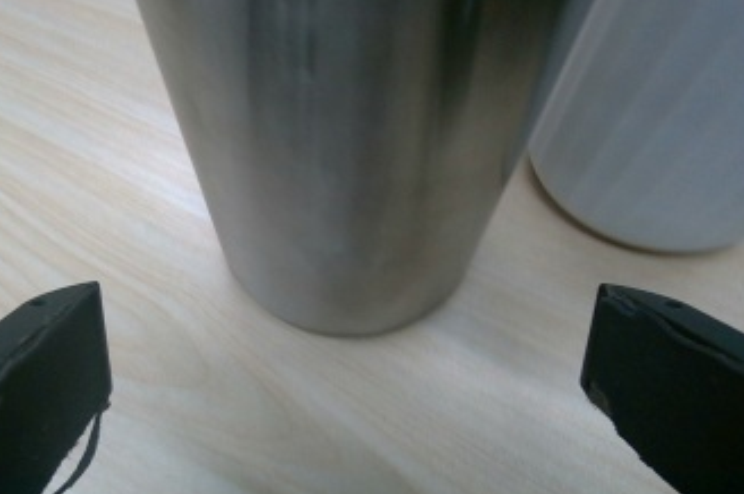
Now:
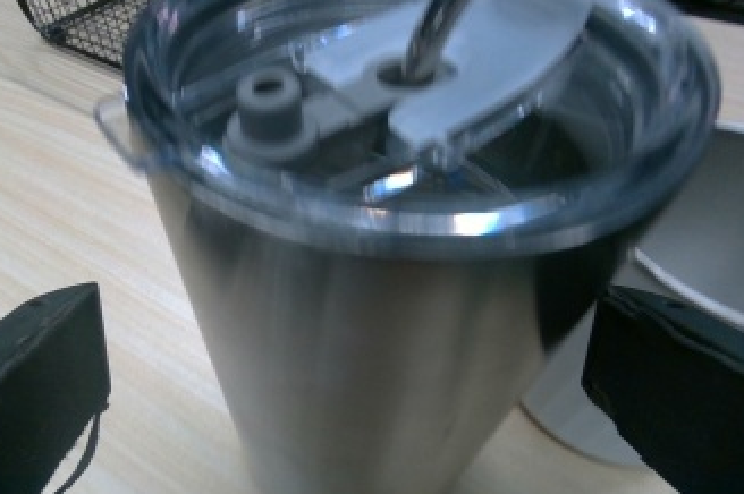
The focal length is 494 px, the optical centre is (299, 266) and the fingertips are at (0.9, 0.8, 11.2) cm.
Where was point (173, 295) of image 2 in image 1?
[159, 113]
